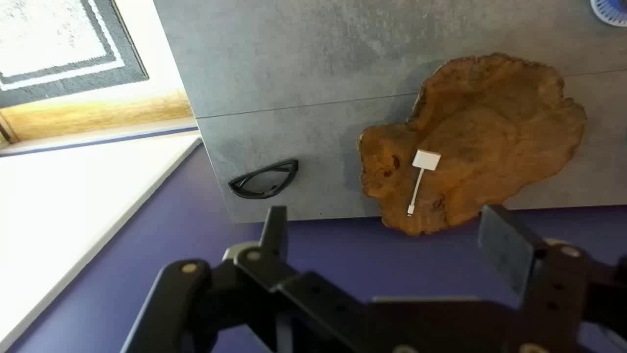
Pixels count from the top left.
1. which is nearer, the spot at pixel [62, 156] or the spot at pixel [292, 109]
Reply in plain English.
The closer one is the spot at pixel [292, 109].
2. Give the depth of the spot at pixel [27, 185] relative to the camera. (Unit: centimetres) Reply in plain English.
Around 109.5 cm.
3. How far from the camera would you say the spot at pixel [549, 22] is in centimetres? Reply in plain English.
It's about 45.9 cm away.
